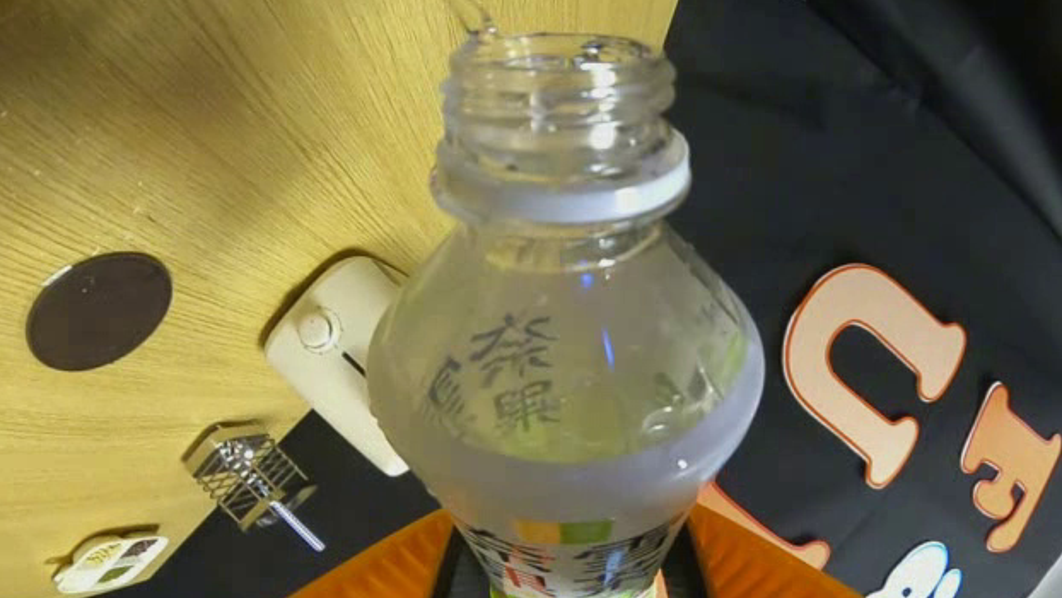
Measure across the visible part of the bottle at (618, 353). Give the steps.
Real size ≈ 5.9 cm
Endpoints: (401, 294), (758, 392)
Size in the image = √((758 − 401)² + (392 − 294)²) = 370 px
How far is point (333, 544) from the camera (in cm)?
55.3
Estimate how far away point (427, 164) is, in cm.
46.5
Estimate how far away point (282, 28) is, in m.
0.23
